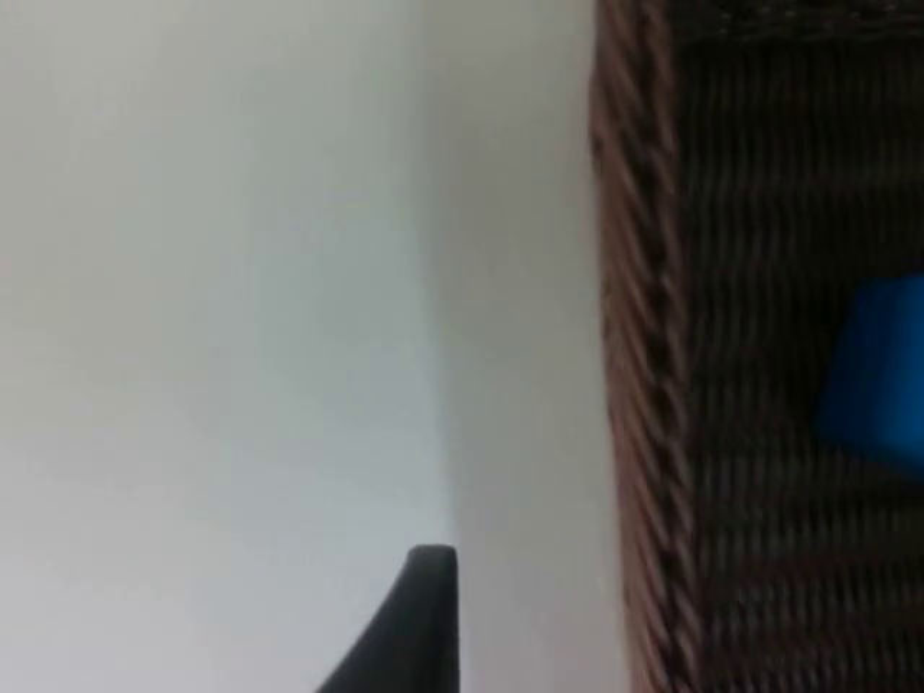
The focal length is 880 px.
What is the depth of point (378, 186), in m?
0.26
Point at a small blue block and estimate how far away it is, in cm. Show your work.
Pixel: (871, 412)
Edge pixels: (869, 283), (869, 454)
Size in the image = 454 - 283 = 171 px
True size ≈ 5.3 cm
Depth = focal length × true size / size in the image = 880 × 5.3 / 171 = 27.3 cm
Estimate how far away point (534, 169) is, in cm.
26.7
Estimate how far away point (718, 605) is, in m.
0.27
